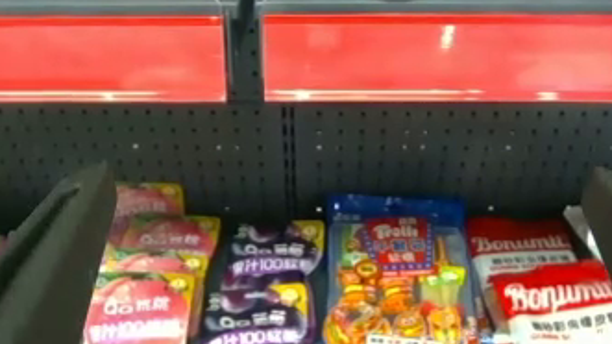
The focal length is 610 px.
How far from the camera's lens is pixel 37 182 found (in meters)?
0.730

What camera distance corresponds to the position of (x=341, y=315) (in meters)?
0.602

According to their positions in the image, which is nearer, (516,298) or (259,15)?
(259,15)

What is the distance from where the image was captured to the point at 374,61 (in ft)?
0.928

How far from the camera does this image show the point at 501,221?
0.741 metres

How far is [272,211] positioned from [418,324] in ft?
0.816

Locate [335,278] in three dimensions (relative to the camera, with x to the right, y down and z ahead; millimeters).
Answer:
(32, 115, 637)

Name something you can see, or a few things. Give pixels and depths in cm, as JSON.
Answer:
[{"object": "snack bags", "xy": [402, 287], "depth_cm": 62.7}]

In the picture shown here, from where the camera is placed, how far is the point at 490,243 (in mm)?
700

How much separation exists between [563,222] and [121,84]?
60.6 cm

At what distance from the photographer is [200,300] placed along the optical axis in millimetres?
639

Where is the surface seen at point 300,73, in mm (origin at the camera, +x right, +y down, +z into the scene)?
(-2, -46, 285)

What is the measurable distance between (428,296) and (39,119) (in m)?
0.466

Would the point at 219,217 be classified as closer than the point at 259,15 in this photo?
No

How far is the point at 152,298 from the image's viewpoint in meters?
0.612

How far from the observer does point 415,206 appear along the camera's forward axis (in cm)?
71.5

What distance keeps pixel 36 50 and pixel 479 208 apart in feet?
1.951
